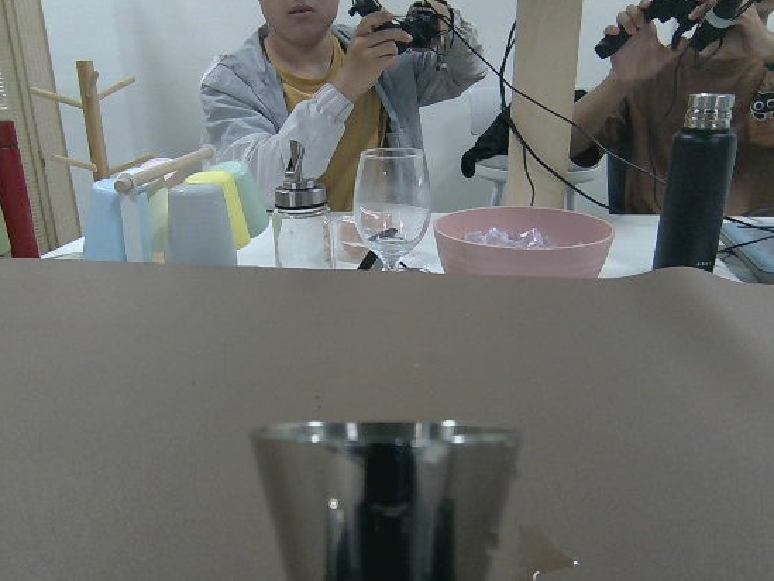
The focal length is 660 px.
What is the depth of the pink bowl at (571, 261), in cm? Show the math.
True size ≈ 17.6 cm
Edges: (435, 238), (609, 244)
Size in pixels = √((609 - 435)² + (244 - 238)²) = 174 px
Depth = focal length × true size / size in pixels = 660 × 17.6 / 174 = 66.8 cm
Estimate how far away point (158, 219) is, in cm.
71.5
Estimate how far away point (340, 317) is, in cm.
48.1
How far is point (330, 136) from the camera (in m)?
1.18
